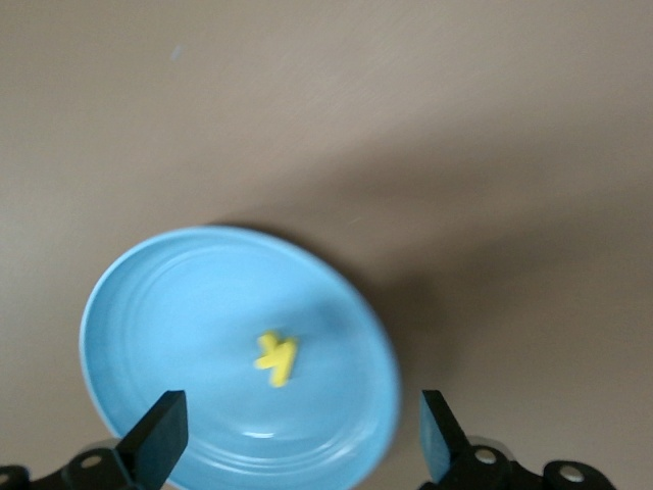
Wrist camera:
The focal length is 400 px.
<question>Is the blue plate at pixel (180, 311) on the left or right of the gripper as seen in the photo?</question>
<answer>left</answer>
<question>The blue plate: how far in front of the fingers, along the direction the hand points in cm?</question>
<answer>8.5</answer>
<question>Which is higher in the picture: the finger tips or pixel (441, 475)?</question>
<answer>the finger tips</answer>
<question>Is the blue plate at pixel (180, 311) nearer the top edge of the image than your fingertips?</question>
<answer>yes</answer>
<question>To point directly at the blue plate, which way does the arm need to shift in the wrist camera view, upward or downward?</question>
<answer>up</answer>
